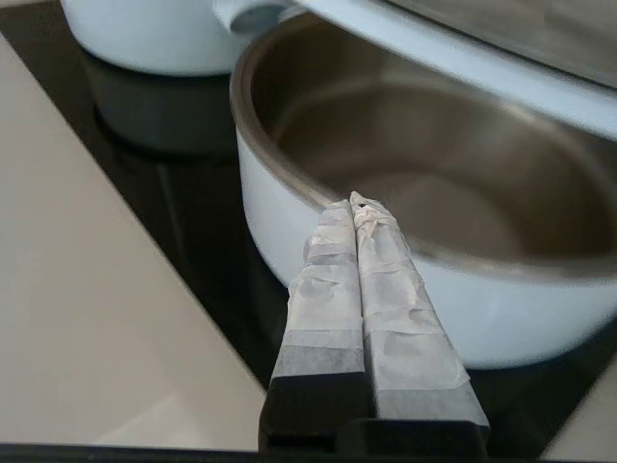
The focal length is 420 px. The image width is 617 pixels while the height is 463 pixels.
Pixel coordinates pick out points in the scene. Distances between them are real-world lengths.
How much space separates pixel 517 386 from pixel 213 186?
0.908ft

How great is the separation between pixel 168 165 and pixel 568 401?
36.0 cm

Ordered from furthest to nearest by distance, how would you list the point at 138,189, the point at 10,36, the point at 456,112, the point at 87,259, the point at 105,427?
the point at 10,36 → the point at 456,112 → the point at 138,189 → the point at 87,259 → the point at 105,427

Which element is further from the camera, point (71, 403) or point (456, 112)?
point (456, 112)

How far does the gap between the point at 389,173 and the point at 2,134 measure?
0.37 m

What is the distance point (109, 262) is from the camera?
0.30 m

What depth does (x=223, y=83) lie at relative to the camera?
481mm

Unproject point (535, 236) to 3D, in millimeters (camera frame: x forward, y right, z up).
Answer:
(342, 193, -4)

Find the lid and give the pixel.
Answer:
[486,70]

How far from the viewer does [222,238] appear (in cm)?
32.2

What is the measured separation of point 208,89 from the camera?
0.47 metres

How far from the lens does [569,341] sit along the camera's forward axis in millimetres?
251

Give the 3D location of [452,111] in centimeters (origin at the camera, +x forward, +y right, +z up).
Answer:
(42.0, 14.8, 12.3)

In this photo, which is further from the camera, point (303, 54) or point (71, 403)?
point (303, 54)

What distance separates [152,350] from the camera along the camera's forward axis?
258mm

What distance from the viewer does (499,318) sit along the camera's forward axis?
0.21 metres

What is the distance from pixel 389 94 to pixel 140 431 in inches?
14.48

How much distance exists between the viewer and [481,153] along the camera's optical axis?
1.292 feet
